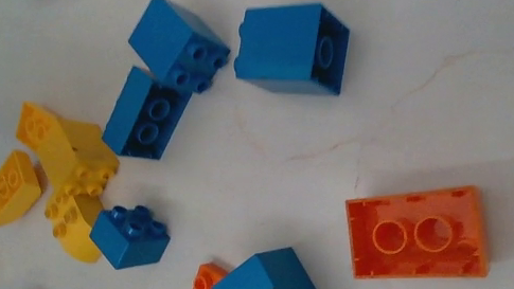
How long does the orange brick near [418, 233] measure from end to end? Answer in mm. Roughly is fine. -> 47 mm
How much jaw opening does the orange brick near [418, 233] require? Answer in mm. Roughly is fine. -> 31 mm
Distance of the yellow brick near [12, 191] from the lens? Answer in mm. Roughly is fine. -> 317 mm
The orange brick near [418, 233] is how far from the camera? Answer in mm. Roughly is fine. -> 153 mm
